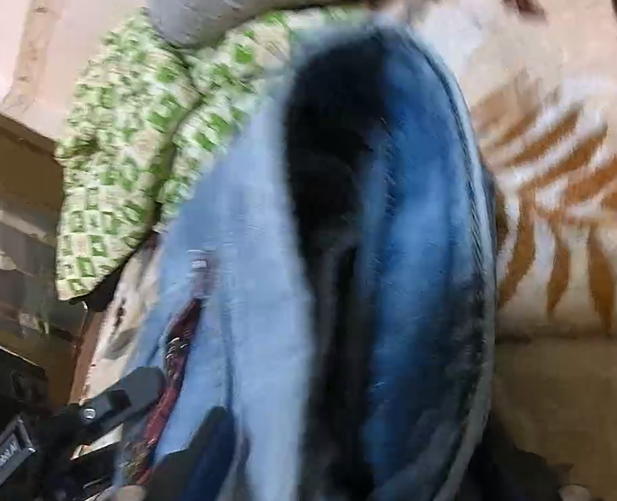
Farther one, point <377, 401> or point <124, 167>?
Point <124, 167>.
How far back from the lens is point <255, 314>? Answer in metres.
0.097m.
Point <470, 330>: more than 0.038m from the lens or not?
Yep.
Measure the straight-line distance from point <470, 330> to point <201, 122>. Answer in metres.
0.446m.
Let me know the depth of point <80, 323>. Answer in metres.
1.056m.
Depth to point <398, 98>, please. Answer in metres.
0.121m.
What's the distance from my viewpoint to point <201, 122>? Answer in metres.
0.467m.
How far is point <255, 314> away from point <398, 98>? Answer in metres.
0.078m.
